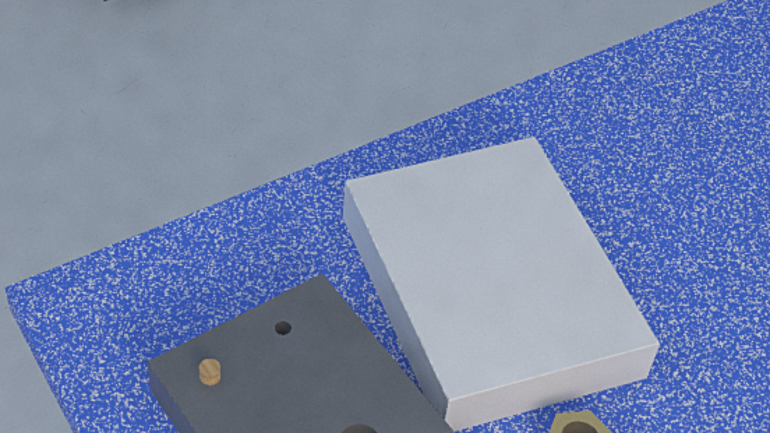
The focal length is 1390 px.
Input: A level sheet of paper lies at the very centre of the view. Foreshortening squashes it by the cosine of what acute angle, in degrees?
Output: 41
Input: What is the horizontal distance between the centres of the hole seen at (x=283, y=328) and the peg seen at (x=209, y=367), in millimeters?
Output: 61
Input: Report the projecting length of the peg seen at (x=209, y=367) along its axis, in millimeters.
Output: 10
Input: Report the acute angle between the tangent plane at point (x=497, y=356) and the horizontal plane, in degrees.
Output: 0
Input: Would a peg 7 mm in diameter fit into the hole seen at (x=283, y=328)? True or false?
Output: True.
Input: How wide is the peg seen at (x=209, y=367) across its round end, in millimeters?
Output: 13
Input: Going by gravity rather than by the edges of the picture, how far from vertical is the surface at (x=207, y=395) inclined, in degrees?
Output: 90
